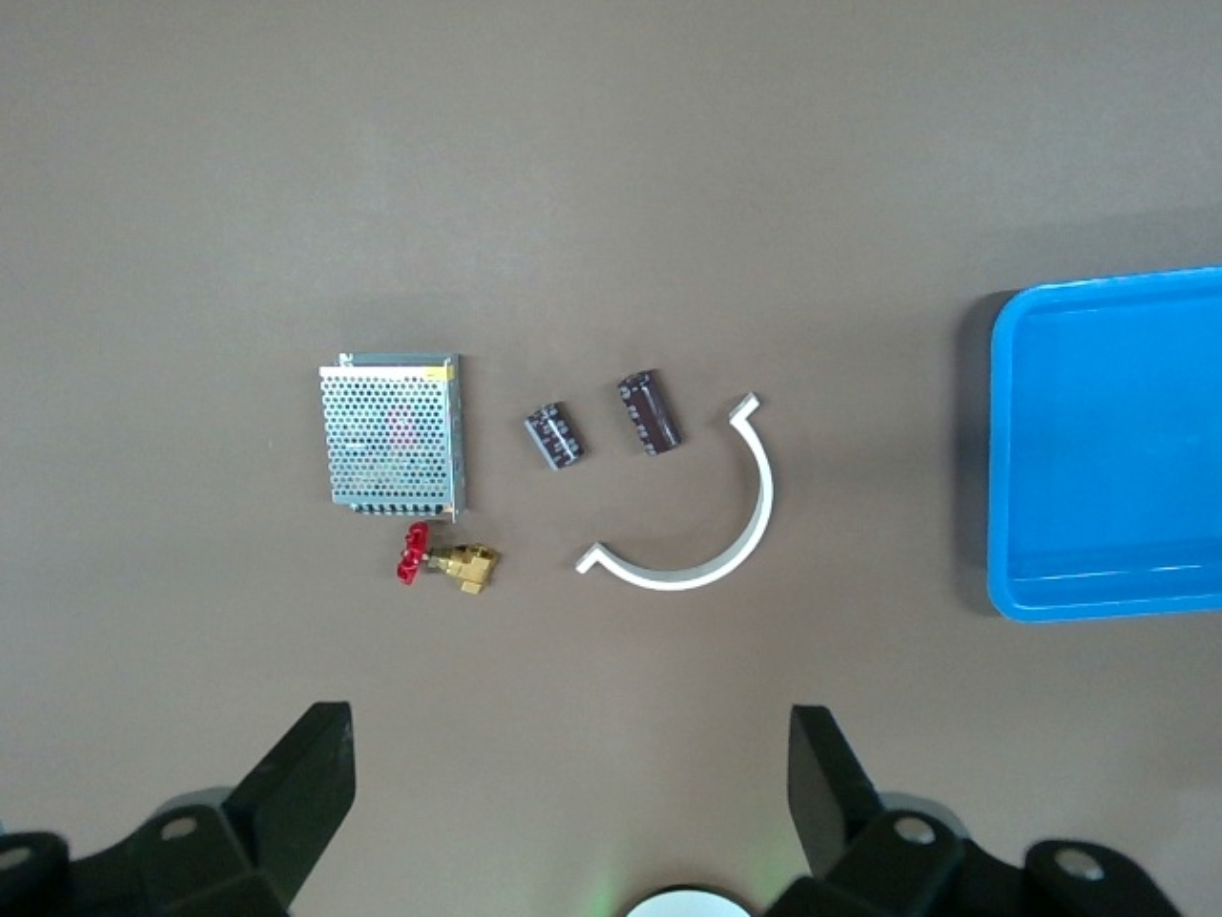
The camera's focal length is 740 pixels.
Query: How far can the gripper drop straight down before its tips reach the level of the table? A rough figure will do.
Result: around 0.44 m
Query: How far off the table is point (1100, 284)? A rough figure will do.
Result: around 0.03 m
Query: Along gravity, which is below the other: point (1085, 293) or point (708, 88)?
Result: point (708, 88)
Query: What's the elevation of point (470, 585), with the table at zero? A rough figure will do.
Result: around 0.02 m
